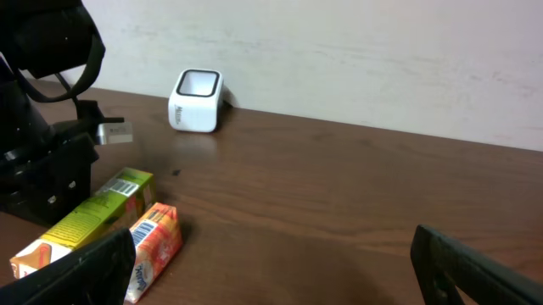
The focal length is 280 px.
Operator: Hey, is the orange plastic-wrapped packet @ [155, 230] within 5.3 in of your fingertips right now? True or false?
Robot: False.
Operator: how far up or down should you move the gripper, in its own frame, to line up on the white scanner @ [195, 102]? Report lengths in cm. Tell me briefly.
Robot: It's 5.2 cm down in the gripper's frame.
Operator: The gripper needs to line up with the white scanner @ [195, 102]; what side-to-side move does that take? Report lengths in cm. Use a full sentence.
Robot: Measured left/right from the fingertips, the white scanner @ [195, 102] sits 13.2 cm to the left.
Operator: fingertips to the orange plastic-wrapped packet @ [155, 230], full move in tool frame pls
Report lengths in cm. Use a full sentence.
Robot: Go 10.1 cm to the left, 9.3 cm down and 11.9 cm forward.
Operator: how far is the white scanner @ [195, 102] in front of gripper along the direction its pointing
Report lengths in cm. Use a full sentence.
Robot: Moving straight along its axis, the tool tip reaches the level of the white scanner @ [195, 102] after 40.3 cm.
